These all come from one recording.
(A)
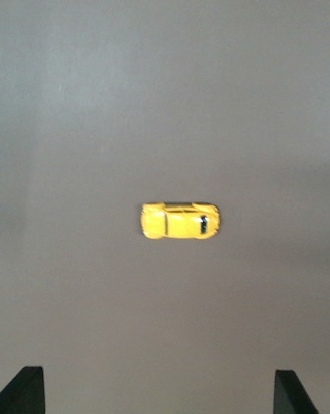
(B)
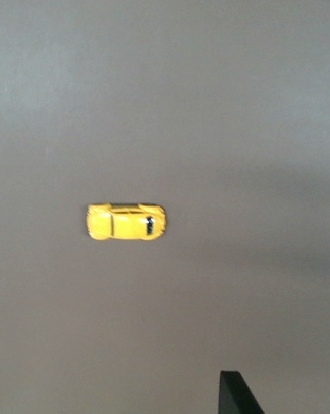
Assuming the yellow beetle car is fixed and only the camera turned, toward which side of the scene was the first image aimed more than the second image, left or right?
left
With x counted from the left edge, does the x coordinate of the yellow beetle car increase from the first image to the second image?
no
